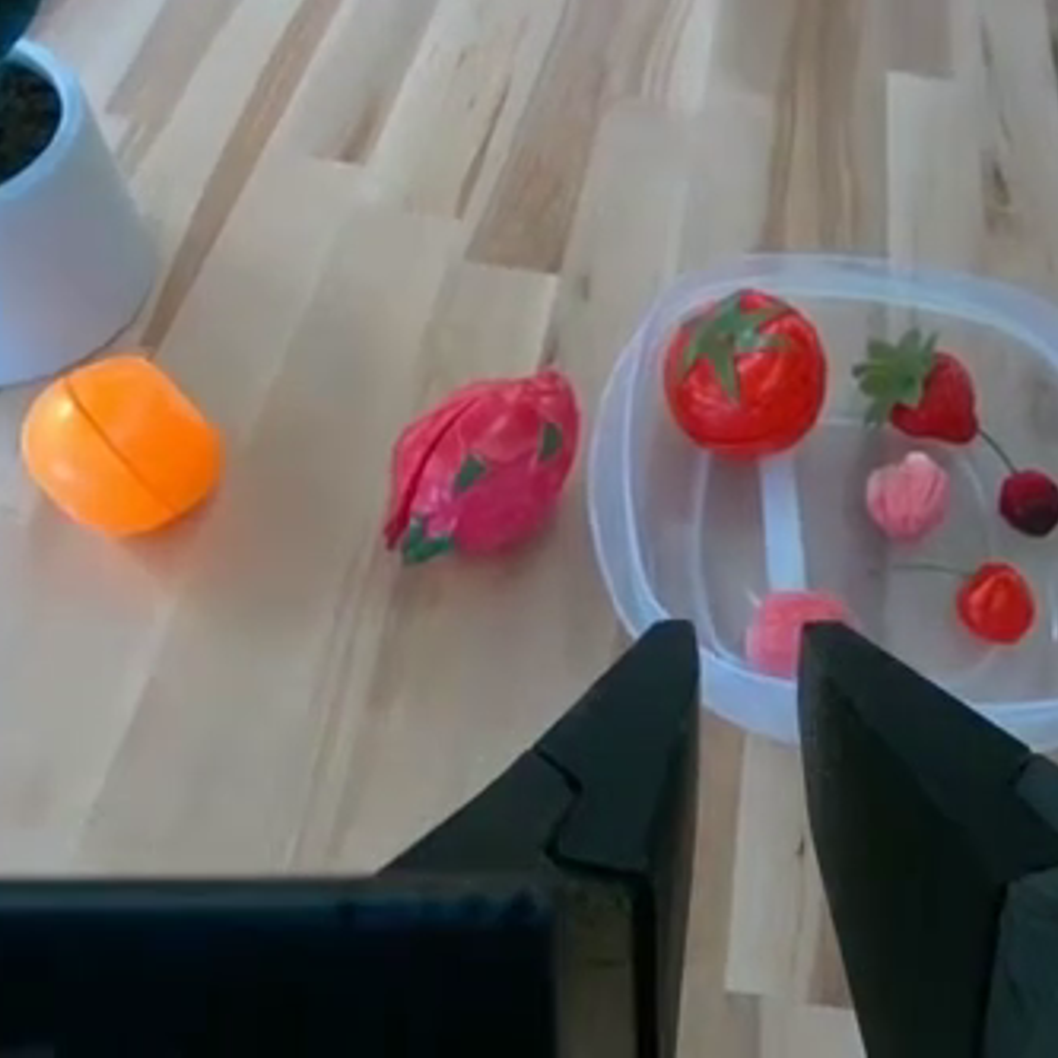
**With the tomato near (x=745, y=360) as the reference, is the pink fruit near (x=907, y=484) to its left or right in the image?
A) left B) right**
B

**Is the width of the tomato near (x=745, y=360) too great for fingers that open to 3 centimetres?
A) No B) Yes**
B

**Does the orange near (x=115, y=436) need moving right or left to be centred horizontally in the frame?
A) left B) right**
B

